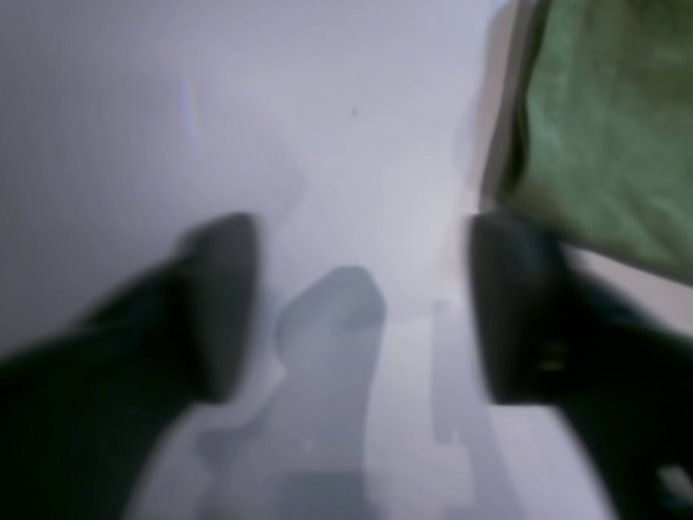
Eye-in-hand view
The point at (517, 479) has a depth from the camera of 6.2 inches.
The camera is separated from the point at (466, 104) by 6.7 inches.
The point at (392, 250) has a depth from the camera of 6.3 inches.
